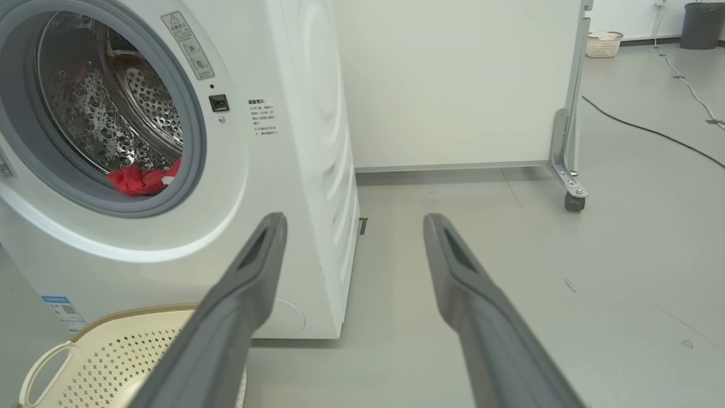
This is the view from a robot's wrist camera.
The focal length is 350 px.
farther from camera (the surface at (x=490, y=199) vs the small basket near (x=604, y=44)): the small basket near (x=604, y=44)
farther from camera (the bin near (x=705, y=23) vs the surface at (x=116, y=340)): the bin near (x=705, y=23)
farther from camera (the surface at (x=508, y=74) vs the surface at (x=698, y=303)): the surface at (x=508, y=74)
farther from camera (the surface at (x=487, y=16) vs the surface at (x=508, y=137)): the surface at (x=508, y=137)
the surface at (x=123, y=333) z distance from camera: 0.567 meters
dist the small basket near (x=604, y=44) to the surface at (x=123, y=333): 2.939 meters
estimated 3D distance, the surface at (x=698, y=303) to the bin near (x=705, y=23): 2.415 meters
